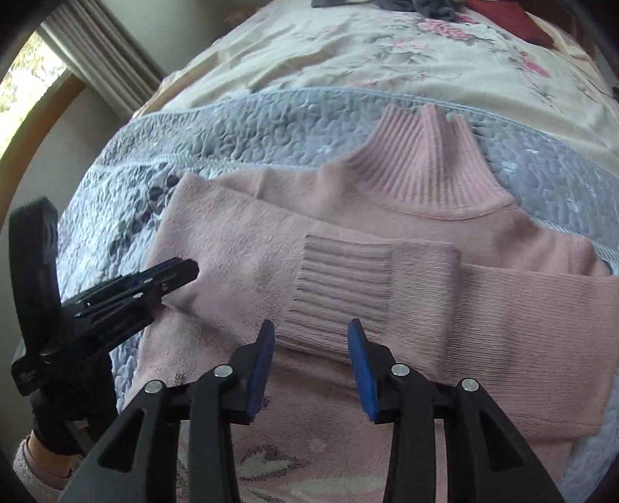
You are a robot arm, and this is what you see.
Input: Depth of the surface at (129, 216) minus depth of the surface at (196, 234) (centimetres)? Roughly is fine. Tell me briefly.
Output: Around 6cm deeper.
Input: Which is farther from the spot the photo was taken from, the surface at (354, 276) or the surface at (481, 137)? Tell me briefly.
Output: The surface at (481, 137), by depth.
Input: I want the one farther from the camera, the surface at (258, 328) or the surface at (327, 455). Answer in a sentence.
Output: The farther one is the surface at (258, 328).
Input: Estimate depth: the surface at (335, 253). Measure in centimetres. Roughly is fine. Answer in a sentence.
Output: I'd estimate 18cm.
